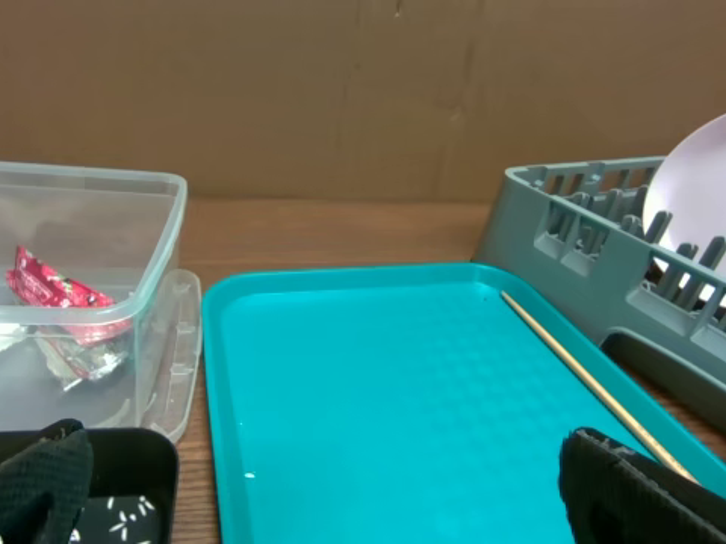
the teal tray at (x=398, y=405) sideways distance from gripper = Right by 47 mm
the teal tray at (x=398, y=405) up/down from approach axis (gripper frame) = Down by 154 mm
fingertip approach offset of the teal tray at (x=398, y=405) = 188 mm
